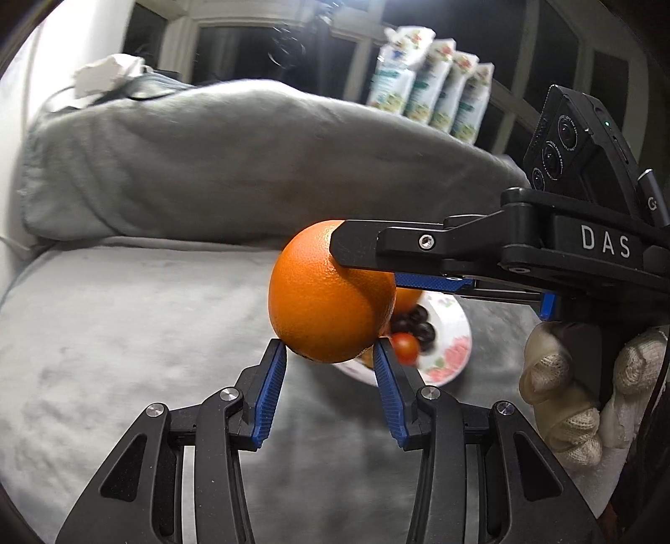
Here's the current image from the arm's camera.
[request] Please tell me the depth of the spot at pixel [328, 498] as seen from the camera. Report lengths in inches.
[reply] Roughly 4.8 in from the viewpoint.
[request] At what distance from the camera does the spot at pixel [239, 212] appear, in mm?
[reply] The depth is 283 mm.
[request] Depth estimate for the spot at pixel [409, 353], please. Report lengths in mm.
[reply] About 205 mm.
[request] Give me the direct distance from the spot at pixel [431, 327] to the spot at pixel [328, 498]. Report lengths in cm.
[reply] It comes to 17.9 cm.
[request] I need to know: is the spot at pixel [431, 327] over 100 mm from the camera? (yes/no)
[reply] yes
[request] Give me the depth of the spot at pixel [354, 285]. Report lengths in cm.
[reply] It's about 10.5 cm away.
